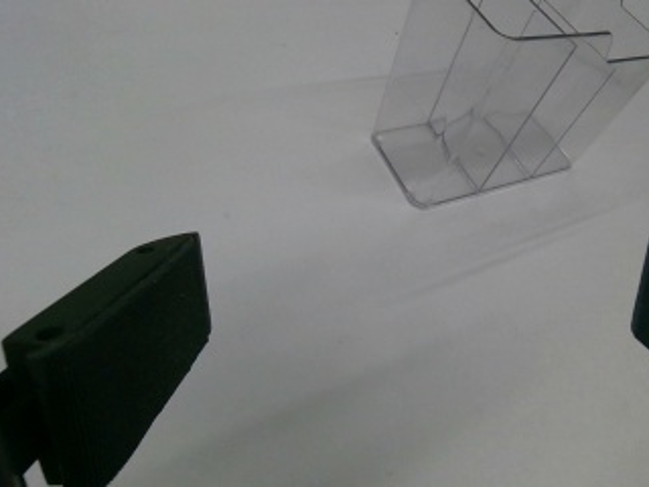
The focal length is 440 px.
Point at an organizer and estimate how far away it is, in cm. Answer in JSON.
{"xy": [518, 72], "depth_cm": 17.0}
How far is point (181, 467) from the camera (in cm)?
14.3
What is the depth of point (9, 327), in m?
0.153
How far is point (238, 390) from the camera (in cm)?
16.1
